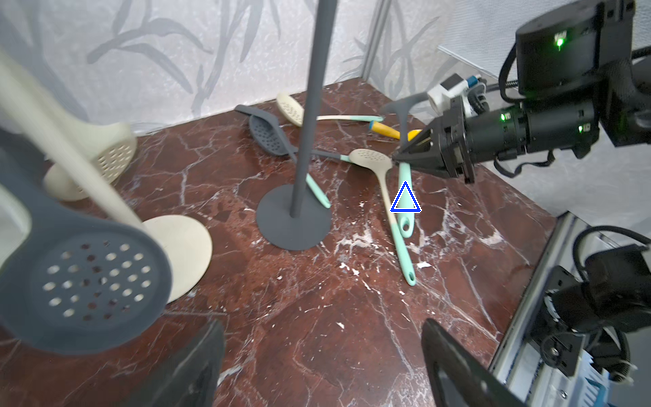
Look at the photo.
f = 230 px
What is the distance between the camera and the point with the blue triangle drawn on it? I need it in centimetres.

31.8

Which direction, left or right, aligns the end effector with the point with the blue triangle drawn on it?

right

